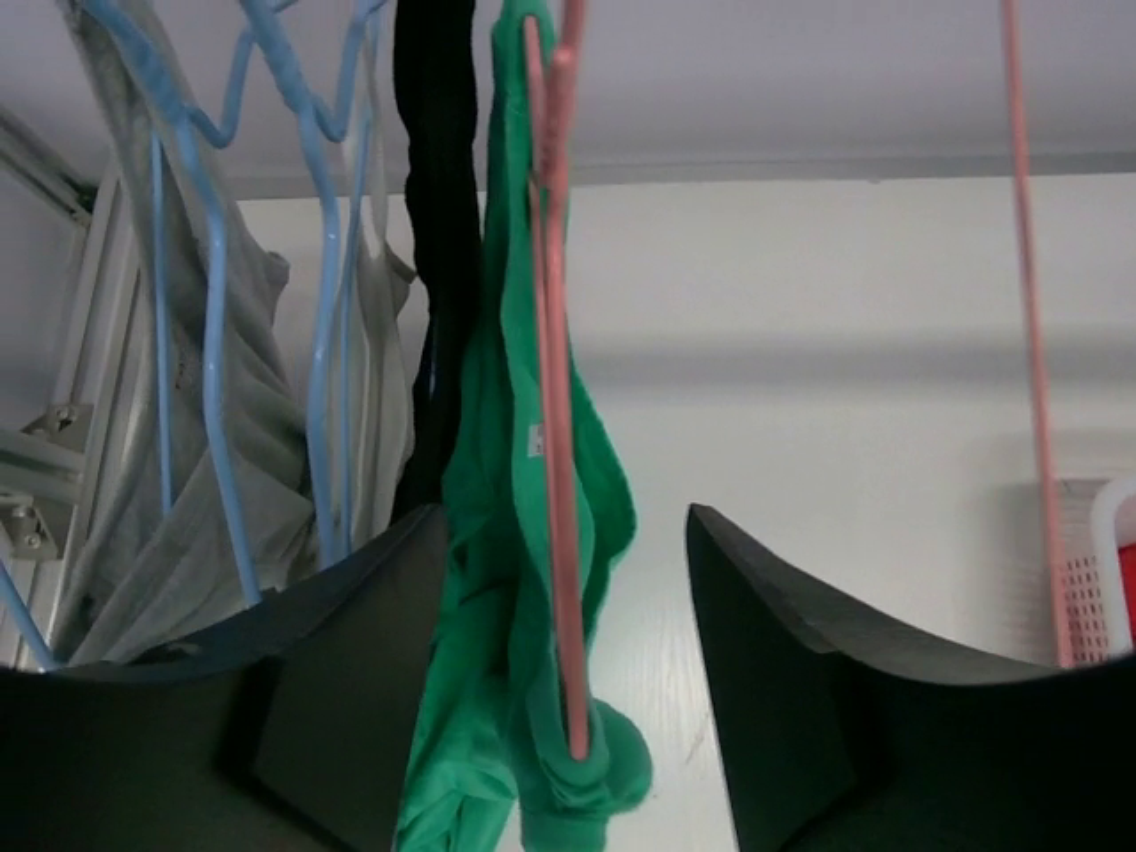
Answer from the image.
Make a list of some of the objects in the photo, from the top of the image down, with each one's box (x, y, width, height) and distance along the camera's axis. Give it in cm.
black cloth: [394, 0, 87, 520], 25.7 cm
gray cloth: [55, 0, 257, 664], 23.3 cm
blue clothes hanger: [85, 0, 176, 605], 27.2 cm
gray cloth: [328, 41, 86, 506], 34.1 cm
metal rack: [0, 114, 153, 555], 49.7 cm
white plastic basket: [1058, 477, 78, 189], 43.9 cm

